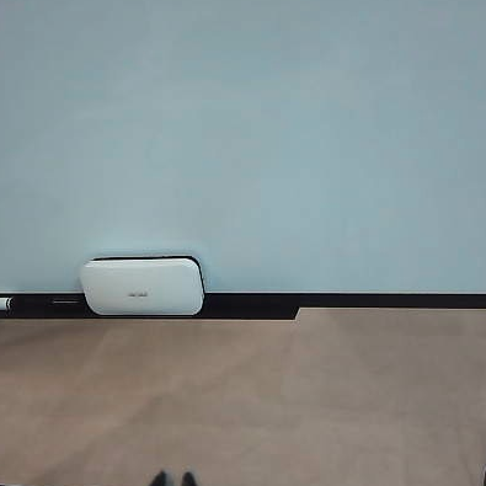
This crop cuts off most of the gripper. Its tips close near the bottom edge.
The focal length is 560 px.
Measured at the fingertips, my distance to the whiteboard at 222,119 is 0.429 m.
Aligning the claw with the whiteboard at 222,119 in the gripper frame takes 0.006 m to the left and 0.066 m down.
